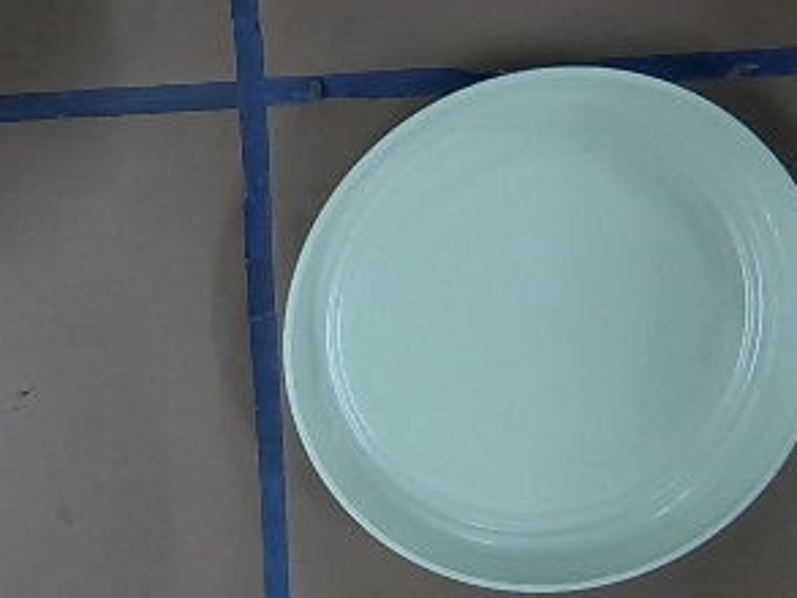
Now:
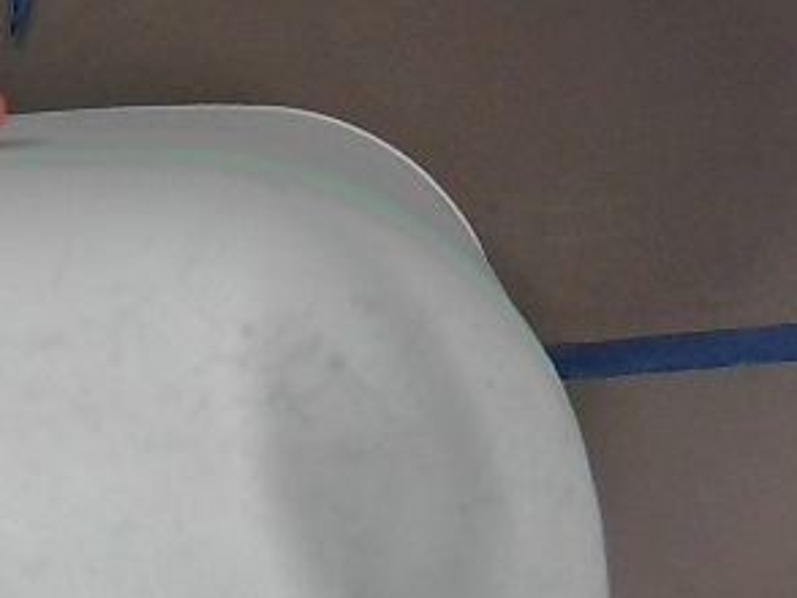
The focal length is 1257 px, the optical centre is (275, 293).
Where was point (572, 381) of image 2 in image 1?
out of view
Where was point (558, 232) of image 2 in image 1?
out of view
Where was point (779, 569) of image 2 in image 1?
[93, 271]
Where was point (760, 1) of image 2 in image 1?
out of view
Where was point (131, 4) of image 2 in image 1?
out of view
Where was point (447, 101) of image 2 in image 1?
out of view
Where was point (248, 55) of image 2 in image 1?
out of view
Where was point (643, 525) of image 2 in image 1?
out of view
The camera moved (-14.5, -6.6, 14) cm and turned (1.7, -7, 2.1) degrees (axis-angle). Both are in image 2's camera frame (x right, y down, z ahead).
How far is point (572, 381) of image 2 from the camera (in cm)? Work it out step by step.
Match in image 1: out of view, so can't triangulate
Depth by eye ≈ 32.9 cm
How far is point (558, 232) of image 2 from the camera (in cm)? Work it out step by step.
Match in image 1: out of view, so can't triangulate
Depth by eye ≈ 32.0 cm
